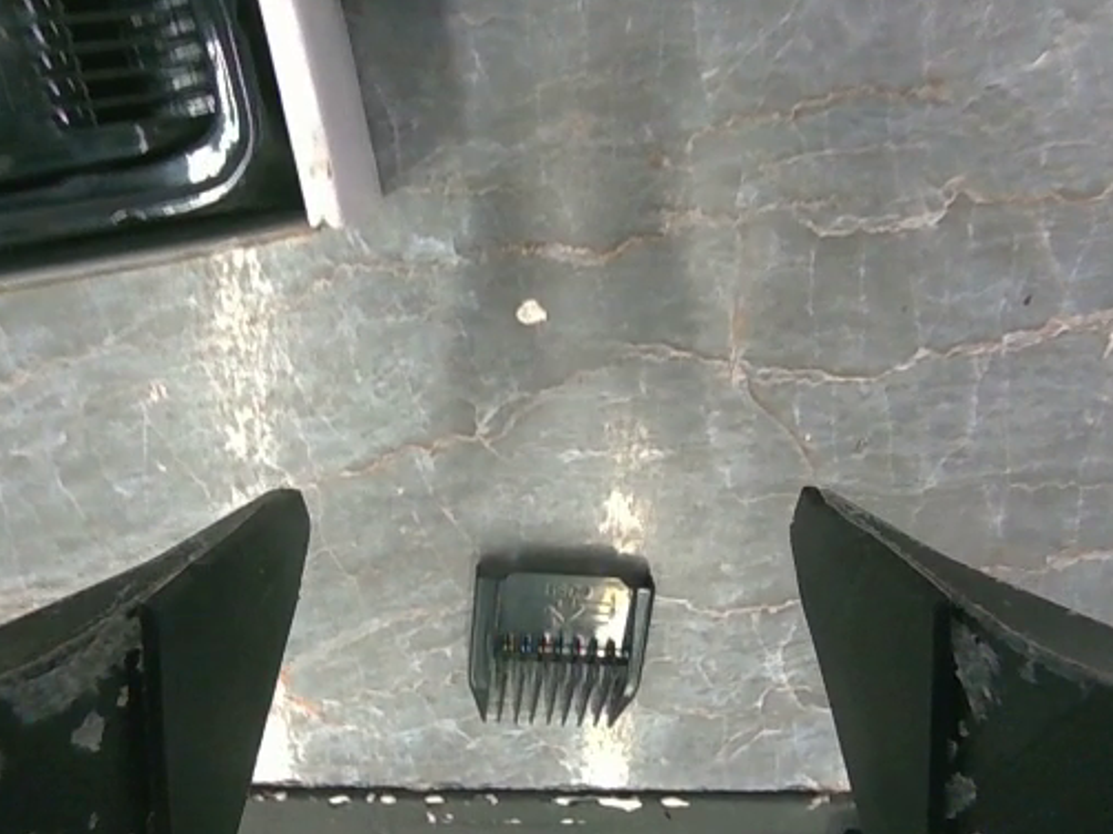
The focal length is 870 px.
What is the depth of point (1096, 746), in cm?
6.7
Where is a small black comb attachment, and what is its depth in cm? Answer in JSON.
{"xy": [560, 618], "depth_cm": 23.6}
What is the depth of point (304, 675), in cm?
25.0
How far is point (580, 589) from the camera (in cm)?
23.6
